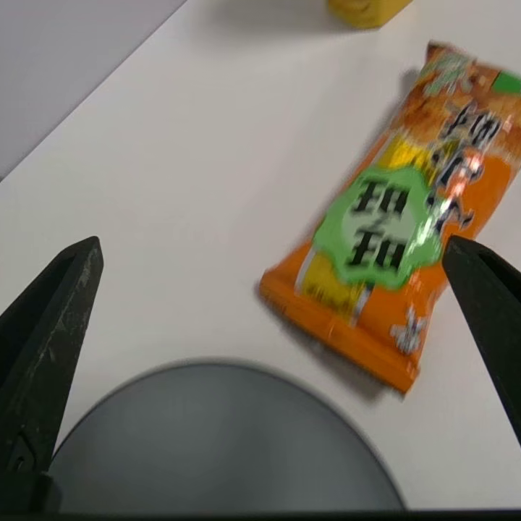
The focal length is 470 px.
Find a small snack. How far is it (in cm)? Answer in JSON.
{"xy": [356, 286], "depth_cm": 26.0}
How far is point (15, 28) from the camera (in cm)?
35.1
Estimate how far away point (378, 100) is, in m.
0.351
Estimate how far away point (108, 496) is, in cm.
28.5
